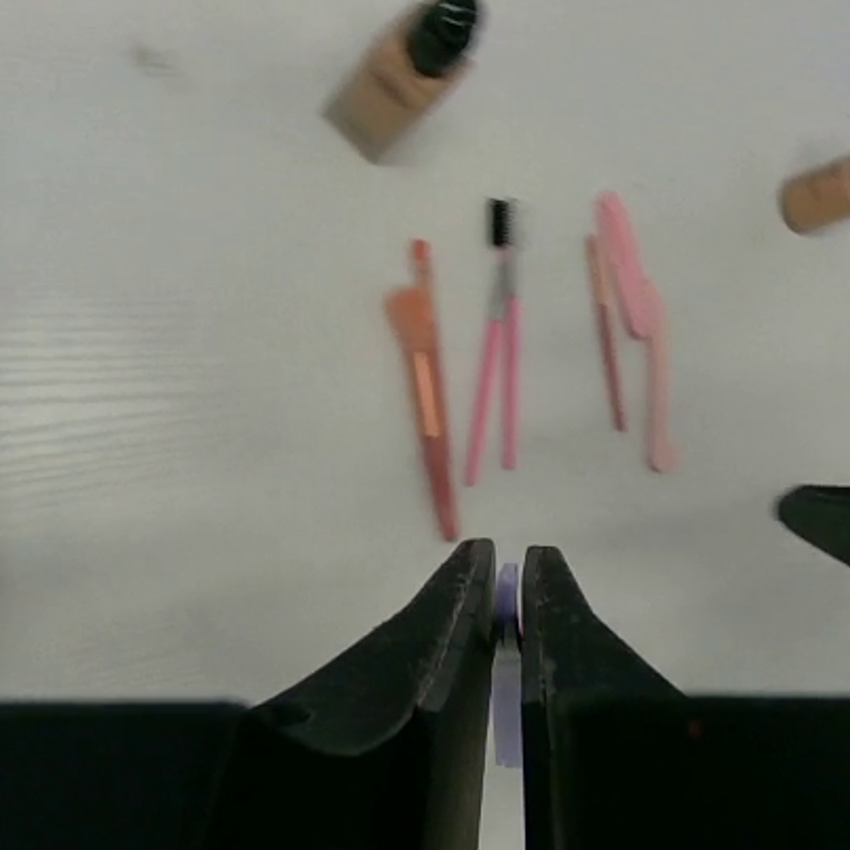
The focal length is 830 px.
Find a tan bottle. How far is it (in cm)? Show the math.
Position in the image: (416, 62)
Edge pixels: (381, 33), (444, 96)
Apparent size = sqrt((444 - 381)**2 + (96 - 33)**2) = 89 px
Physical size ~ 3.2 cm
Distance = focal length * physical size / apparent size = 830 * 3.2 / 89 = 29.8 cm
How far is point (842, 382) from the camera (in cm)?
53.7
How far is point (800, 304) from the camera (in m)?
0.517
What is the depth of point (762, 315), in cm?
49.9
